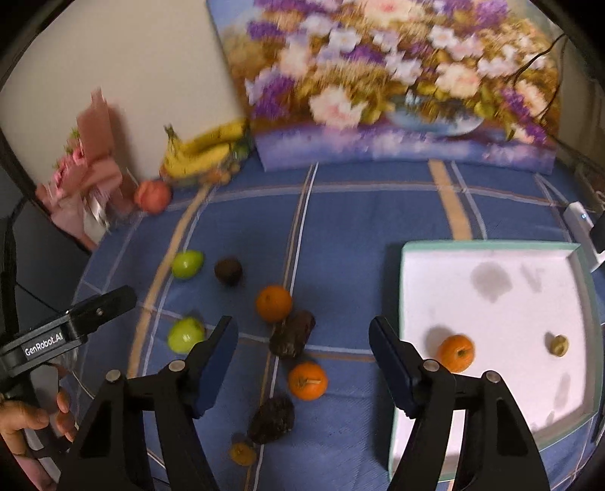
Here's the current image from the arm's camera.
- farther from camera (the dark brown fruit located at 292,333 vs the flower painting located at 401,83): The flower painting.
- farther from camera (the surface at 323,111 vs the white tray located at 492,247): The surface at 323,111.
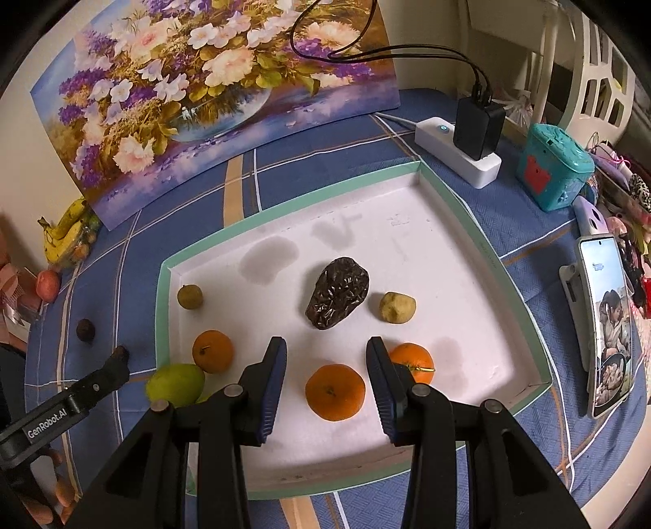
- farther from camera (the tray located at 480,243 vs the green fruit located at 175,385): The tray.
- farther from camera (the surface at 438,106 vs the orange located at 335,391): The surface at 438,106.
